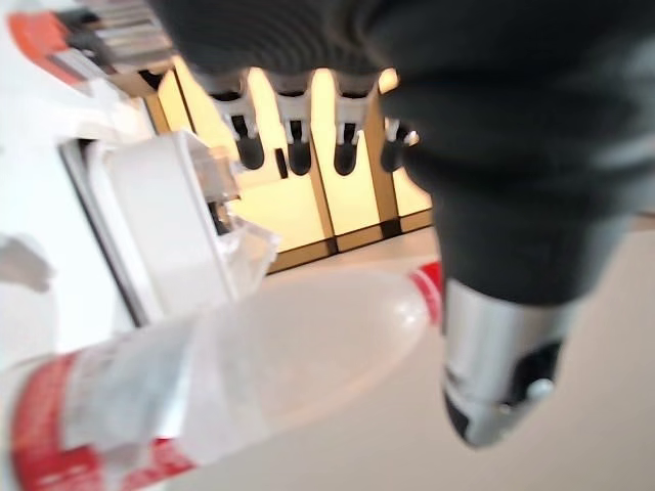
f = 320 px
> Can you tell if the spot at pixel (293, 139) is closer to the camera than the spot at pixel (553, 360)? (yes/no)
No.
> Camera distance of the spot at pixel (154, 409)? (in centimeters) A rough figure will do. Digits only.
12
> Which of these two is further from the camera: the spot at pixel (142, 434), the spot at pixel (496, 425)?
spot at pixel (142, 434)
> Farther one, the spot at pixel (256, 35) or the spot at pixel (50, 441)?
spot at pixel (50, 441)
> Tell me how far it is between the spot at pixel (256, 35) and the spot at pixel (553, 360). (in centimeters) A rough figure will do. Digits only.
10
